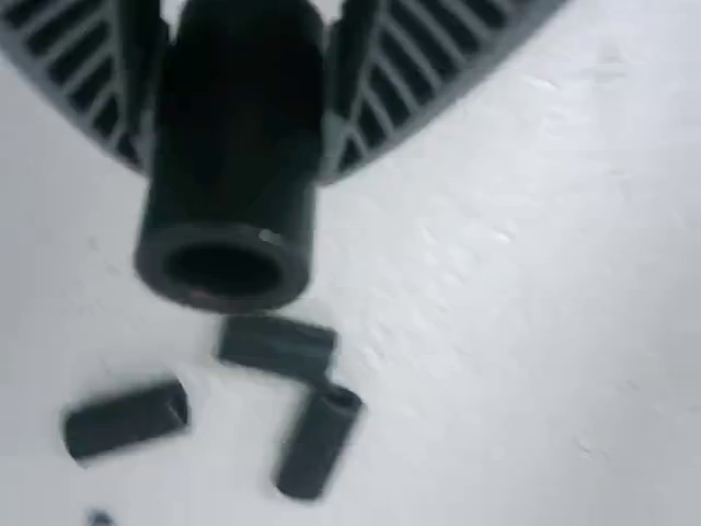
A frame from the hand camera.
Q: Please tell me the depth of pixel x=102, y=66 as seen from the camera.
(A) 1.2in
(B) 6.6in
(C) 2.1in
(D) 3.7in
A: (C)
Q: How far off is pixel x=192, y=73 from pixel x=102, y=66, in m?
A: 0.010m.
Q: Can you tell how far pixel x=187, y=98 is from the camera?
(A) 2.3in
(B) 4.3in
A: (A)
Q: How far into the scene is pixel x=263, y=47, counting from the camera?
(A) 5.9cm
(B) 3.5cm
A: (A)
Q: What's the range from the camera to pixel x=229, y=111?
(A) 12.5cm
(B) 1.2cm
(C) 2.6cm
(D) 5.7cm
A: (D)
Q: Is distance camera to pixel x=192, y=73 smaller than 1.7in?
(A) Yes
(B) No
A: (B)
